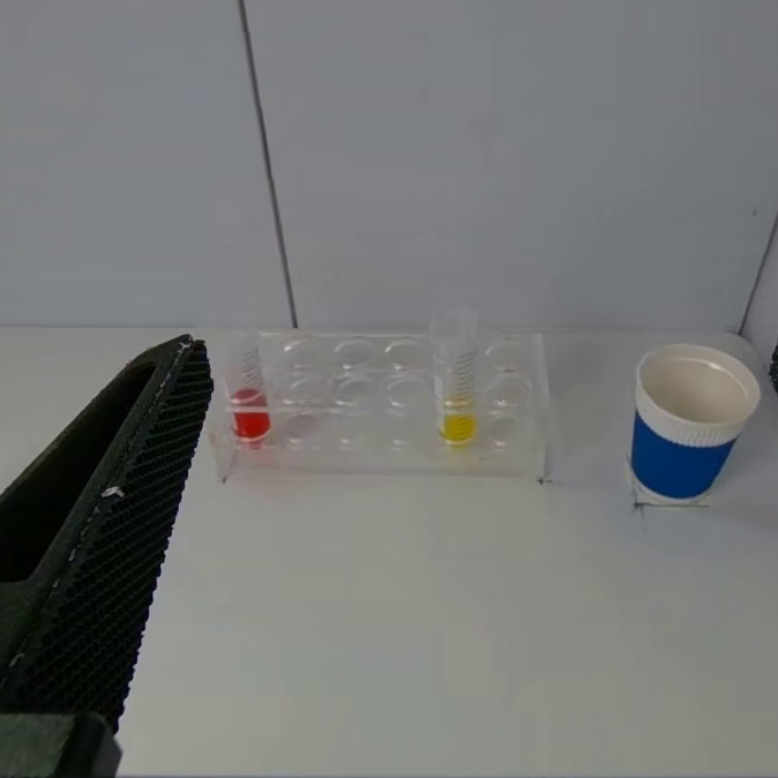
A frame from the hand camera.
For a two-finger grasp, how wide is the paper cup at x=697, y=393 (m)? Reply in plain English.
The paper cup at x=697, y=393 measures 0.064 m across.
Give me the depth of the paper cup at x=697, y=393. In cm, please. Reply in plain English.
Looking through the camera, the paper cup at x=697, y=393 is about 49.2 cm away.
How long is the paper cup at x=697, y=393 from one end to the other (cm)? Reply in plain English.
In the real world, the longest dimension of the paper cup at x=697, y=393 is about 10.3 cm.
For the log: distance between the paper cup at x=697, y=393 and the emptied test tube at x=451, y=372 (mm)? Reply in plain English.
distance from the paper cup at x=697, y=393 to the emptied test tube at x=451, y=372 is roughly 162 mm
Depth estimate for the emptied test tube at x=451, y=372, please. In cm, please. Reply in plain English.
The range from the camera to the emptied test tube at x=451, y=372 is 48.2 cm.
